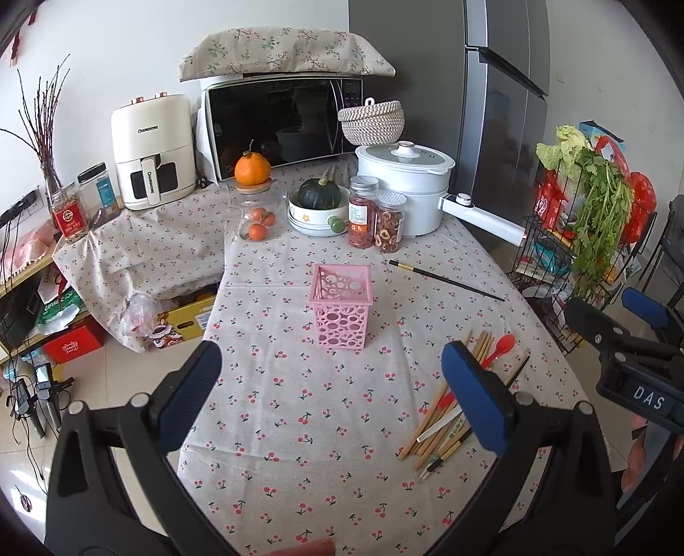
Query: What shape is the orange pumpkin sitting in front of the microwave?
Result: Round, slightly flattened
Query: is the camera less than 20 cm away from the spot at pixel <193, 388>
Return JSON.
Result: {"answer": true}
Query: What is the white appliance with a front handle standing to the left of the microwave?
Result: An air fryer
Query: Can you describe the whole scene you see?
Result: A table with a cherry-patterned cloth stands in a home kitchen area, with a pink basket in the middle and chopsticks and other utensils lying near the right side. Jars, bowls, a white pot and pumpkins are gathered at the back, with a microwave, an air fryer and a grey refrigerator behind them. A rack with leafy vegetables and red bags stands to the right, and dark gripper arms with blue pads reach in from the bottom and right edges.
